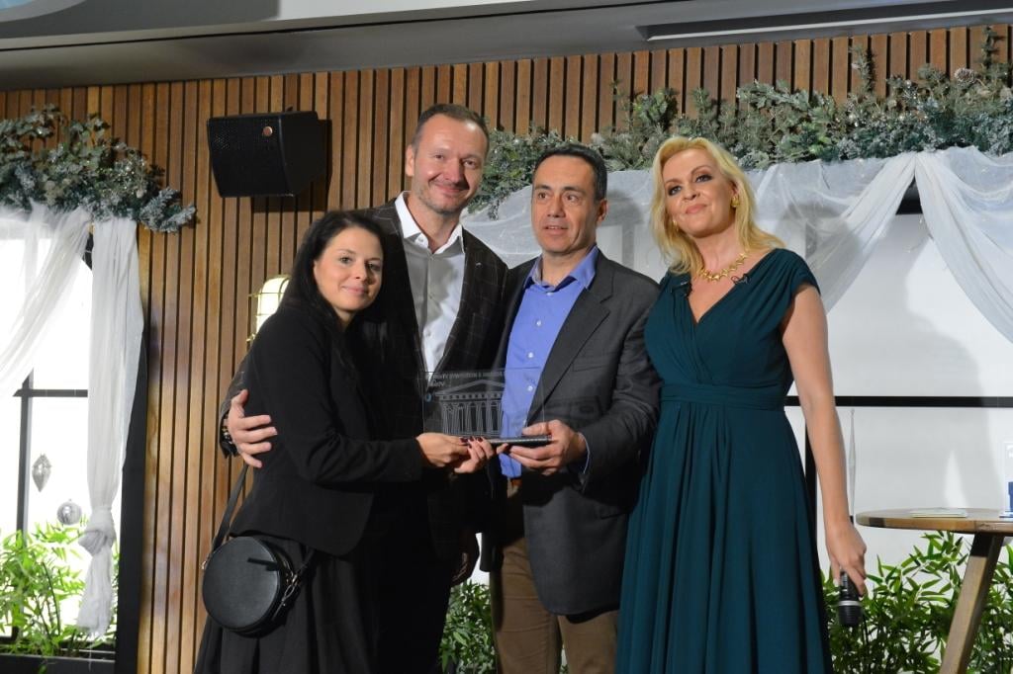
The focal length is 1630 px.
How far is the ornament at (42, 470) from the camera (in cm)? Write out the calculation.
Opposite edges: (43, 453), (38, 491)
Physical span: about 12.9 cm
Span in pixels = sqrt((43 - 38)^2 + (491 - 453)^2) = 38 px
Depth = focal length * physical span / span in pixels = 1630 * 12.9 / 38 = 553.3 cm
